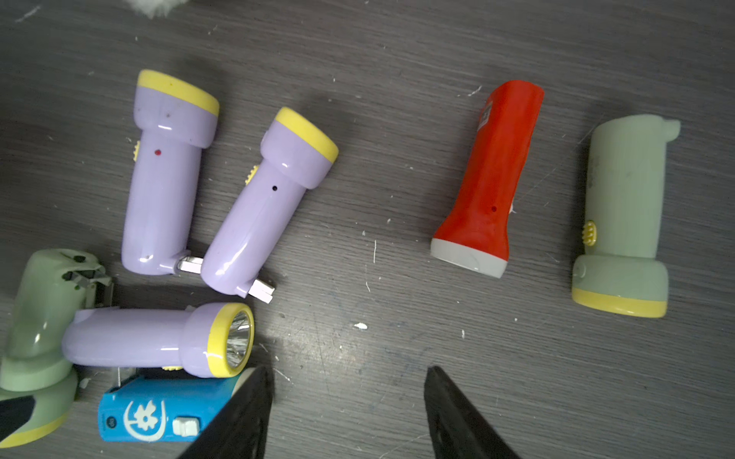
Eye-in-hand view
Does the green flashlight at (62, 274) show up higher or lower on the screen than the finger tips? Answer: The green flashlight at (62, 274) is higher in the picture.
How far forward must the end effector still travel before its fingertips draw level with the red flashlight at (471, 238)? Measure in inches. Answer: 3 in ahead.
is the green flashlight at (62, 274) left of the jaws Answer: yes
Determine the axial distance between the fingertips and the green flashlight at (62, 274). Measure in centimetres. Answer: 8 cm more.
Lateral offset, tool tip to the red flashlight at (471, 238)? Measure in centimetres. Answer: Around 7 cm to the right.
